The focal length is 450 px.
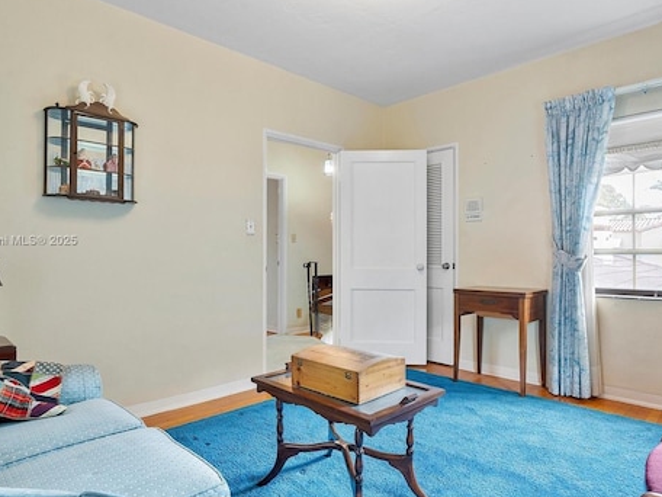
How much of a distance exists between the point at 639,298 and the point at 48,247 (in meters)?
3.73

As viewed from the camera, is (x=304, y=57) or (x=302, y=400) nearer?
(x=302, y=400)

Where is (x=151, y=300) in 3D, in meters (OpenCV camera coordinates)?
(-1.17, 0.34, 3.00)

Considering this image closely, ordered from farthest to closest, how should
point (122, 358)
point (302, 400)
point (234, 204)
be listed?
point (234, 204), point (122, 358), point (302, 400)

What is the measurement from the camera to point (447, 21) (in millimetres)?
2844

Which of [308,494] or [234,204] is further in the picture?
[234,204]

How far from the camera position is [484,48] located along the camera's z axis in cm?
322

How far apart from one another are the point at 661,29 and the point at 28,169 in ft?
12.9

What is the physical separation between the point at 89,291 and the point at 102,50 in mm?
1475

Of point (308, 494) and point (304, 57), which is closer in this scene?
point (308, 494)

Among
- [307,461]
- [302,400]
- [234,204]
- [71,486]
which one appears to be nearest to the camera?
[71,486]

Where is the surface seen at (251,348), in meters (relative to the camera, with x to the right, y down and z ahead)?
(-0.60, 0.77, 3.51)

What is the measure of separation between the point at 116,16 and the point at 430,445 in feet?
10.4

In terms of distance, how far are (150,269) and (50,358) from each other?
73 centimetres

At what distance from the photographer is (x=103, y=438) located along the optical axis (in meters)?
1.53

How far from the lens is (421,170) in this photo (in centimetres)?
404

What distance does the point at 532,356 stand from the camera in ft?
11.3

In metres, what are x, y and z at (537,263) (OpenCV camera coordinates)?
(1.61, 0.12, 3.37)

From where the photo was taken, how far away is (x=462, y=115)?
12.7ft

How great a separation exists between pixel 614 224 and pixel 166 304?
321 centimetres

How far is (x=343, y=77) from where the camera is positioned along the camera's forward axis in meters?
3.85

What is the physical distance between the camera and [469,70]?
11.8ft

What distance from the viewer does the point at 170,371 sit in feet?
10.1
